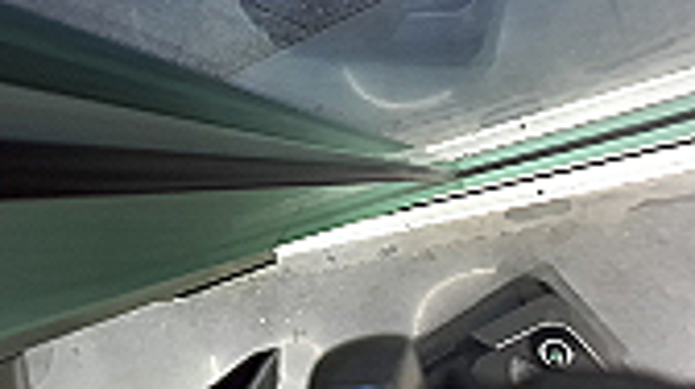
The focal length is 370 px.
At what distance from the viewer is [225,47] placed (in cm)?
108.0

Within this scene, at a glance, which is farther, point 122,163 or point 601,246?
point 601,246

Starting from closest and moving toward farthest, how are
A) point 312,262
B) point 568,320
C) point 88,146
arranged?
point 88,146 < point 568,320 < point 312,262

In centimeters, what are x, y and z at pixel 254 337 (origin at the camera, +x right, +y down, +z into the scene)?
(-31.5, 49.0, 127.8)

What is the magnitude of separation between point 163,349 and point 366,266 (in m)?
0.922

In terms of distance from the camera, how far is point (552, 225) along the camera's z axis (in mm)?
915

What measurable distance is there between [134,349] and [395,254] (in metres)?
1.178

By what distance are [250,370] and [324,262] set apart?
3.362 ft

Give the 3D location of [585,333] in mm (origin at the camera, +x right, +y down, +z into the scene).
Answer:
(508, 296, 793)

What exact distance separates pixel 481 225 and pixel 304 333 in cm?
65.2

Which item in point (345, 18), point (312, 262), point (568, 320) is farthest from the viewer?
point (312, 262)

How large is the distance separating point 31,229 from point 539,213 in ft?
3.196

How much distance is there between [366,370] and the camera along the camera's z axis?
0.662 feet

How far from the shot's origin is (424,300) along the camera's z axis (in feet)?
3.435

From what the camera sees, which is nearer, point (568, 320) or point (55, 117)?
point (55, 117)

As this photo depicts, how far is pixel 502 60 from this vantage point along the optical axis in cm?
85.2

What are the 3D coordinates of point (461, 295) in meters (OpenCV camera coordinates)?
(0.309, 0.274, 1.007)

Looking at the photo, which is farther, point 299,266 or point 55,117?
point 299,266

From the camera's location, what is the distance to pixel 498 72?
85.2 centimetres

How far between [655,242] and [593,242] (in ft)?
0.398

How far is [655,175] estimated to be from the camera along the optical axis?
2.746 ft

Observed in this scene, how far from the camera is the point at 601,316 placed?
0.894 meters

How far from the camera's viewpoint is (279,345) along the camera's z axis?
1.241 m
